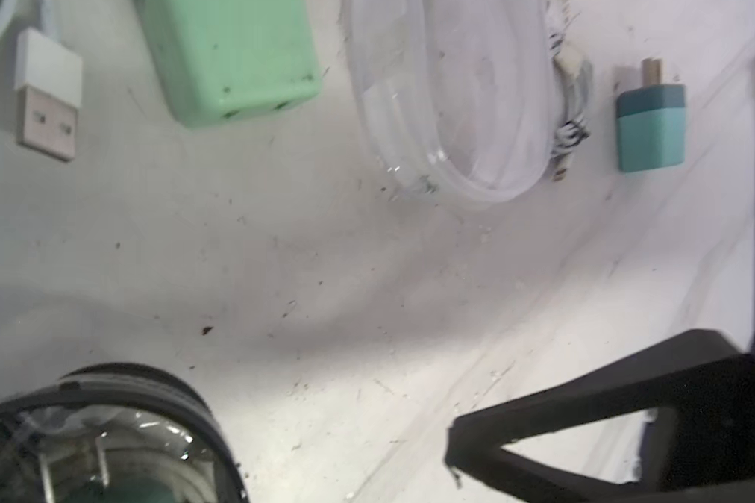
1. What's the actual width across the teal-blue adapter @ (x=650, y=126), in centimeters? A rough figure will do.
About 4 centimeters.
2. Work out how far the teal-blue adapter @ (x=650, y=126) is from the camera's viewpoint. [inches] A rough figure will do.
About 12 inches.
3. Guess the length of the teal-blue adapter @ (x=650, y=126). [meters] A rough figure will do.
About 0.06 meters.
